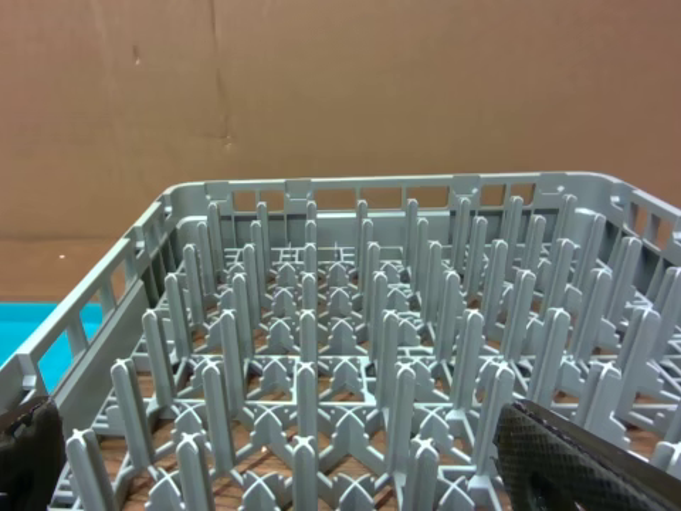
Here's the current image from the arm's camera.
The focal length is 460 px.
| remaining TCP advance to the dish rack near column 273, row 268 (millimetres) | 398 |
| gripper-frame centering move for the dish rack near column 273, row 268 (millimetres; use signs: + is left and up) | +10, -163 |
